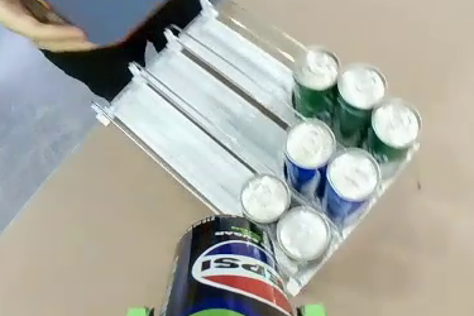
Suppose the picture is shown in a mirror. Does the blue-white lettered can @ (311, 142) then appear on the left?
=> yes
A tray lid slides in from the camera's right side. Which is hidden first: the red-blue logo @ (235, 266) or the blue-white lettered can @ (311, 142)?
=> the blue-white lettered can
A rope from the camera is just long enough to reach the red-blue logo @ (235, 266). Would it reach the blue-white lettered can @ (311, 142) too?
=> no
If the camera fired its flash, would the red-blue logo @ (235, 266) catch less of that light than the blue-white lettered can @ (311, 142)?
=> no
